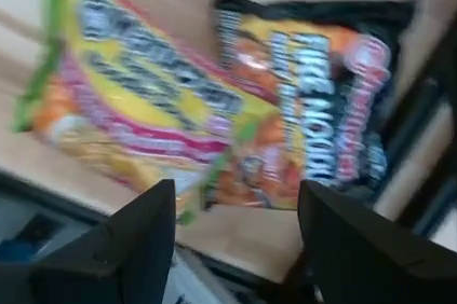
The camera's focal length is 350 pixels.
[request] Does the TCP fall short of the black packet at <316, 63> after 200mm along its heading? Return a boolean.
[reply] False
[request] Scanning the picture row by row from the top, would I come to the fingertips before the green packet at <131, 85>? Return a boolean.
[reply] False.
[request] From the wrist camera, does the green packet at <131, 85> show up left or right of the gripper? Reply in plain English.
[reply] To grasp the green packet at <131, 85>, the jaws have to slide left.
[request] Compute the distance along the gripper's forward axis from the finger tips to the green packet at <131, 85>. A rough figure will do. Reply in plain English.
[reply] The axial distance from the jaws to the green packet at <131, 85> is 0.09m.
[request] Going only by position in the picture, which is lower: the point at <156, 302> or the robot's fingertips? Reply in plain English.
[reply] In the picture, the point at <156, 302> appears lower than the robot's fingertips.
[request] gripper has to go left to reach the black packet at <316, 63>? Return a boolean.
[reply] False
